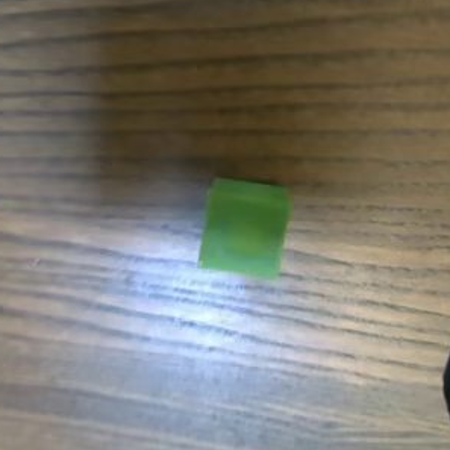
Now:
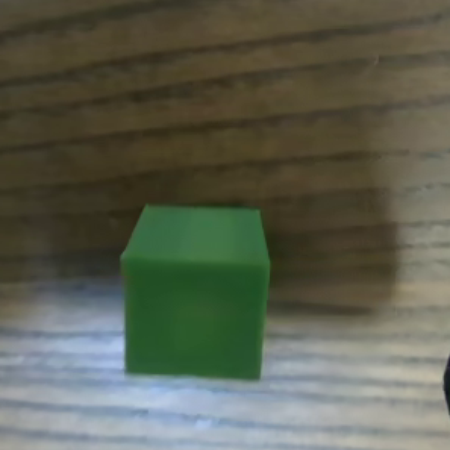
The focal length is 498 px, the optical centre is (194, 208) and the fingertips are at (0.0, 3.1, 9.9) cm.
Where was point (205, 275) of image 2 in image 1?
[254, 208]
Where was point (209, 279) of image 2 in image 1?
[256, 211]
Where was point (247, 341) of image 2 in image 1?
[272, 255]
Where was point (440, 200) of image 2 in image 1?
[397, 194]
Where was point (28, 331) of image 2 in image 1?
[125, 253]
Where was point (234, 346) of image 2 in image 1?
[264, 256]
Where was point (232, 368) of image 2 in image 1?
[262, 270]
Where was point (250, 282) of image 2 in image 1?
[279, 218]
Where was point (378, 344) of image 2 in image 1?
[353, 289]
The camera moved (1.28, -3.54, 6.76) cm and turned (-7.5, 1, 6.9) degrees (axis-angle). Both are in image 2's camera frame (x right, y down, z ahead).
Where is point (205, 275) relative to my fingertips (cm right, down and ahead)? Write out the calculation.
Match in image 1: (254, 208)
Lens distortion: small
With the camera's turn undone = (254, 208) rotated by (7.5, -1, -6.9) degrees = (241, 136)
Disparity in y = 136 - 275 = -139 px
Pixels from centre = 136 - 208 = -72 px
Depth = (focal length × move down - pixels from centre × move ahead) / disparity = (498 × (-3.54) - (-72) × 6.76) / (-139) = (-1762.92 - (-486.72)) / (-139) = -1276.2 / (-139) = 9.2 cm
Right of the camera = (x - centre x) × depth / focal length = (205 - 194) × 9.2 / 498 = 0.2 cm
Down from the camera = (y - centre y) × depth / focal length = (275 - 208) × 9.2 / 498 = 1.2 cm
From the fingertips = (right, down, depth) - fingertips = (0.2, 1.2, 9.2) - (0.0, 3.1, 9.9) = (0.2, -1.9, -0.7) cm
Between the fingers? no
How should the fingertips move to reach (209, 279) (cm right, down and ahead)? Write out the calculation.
Match in image 1: (256, 211)
Lens distortion: small
With the camera's turn undone = (256, 211) rotated by (7.5, -1, -6.9) degrees = (244, 139)
Disparity in y = 139 - 279 = -140 px
Pixels from centre = 139 - 208 = -69 px
Depth = (focal length × move down - pixels from centre × move ahead) / disparity = (498 × (-3.54) - (-69) × 6.76) / (-140) = (-1762.92 - (-466.44)) / (-140) = -1296.48 / (-140) = 9.3 cm
Right of the camera = (x - centre x) × depth / focal length = (209 - 194) × 9.3 / 498 = 0.3 cm
Down from the camera = (y - centre y) × depth / focal length = (279 - 208) × 9.3 / 498 = 1.3 cm
From the fingertips = (right, down, depth) - fingertips = (0.3, 1.3, 9.3) - (0.0, 3.1, 9.9) = (0.3, -1.8, -0.6) cm
Between the fingers? no
